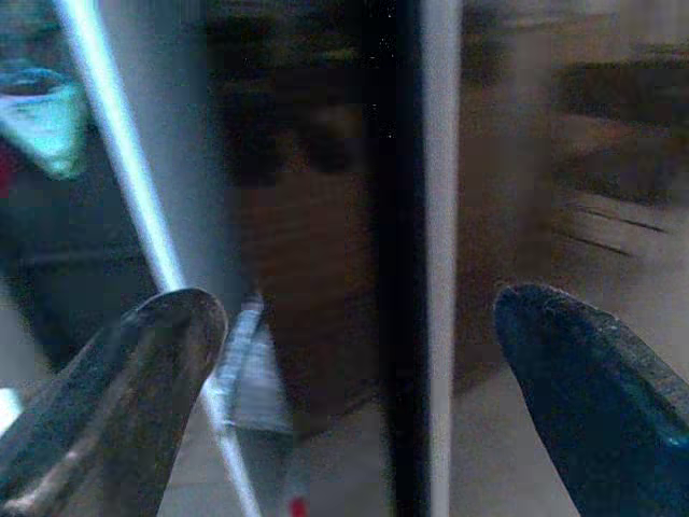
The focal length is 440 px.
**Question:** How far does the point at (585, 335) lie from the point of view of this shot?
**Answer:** The depth is 71 mm.

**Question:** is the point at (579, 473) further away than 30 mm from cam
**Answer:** Yes.

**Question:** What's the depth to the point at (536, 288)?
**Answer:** Estimated at 93 mm.

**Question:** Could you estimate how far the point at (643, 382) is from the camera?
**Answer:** I'd estimate 62 mm.

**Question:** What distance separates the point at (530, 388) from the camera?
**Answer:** The camera is 86 mm from the point at (530, 388).

